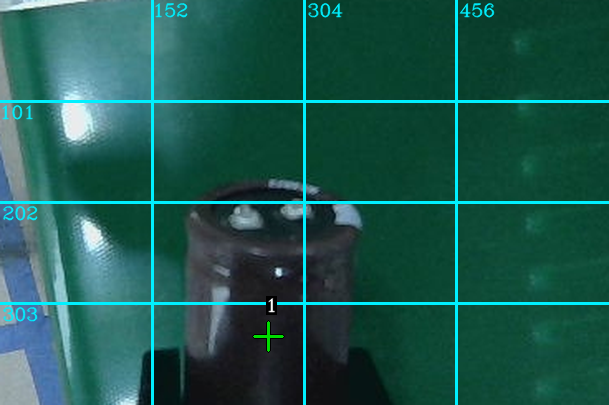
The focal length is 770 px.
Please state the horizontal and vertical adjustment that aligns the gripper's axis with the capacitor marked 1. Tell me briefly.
0 mm to the right and 24 mm up, roughly.
